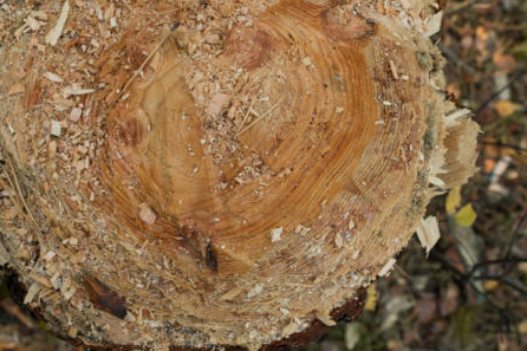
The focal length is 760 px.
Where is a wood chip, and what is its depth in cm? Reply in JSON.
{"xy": [58, 25], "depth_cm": 47.0}
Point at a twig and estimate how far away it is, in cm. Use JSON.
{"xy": [522, 222], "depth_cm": 72.7}
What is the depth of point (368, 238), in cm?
48.4
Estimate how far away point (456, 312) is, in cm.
79.7
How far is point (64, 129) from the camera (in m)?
0.457
